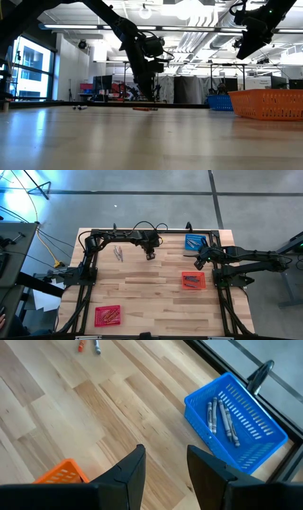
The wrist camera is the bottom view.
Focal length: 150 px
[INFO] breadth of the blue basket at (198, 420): 15 cm
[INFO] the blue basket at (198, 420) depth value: 25 cm
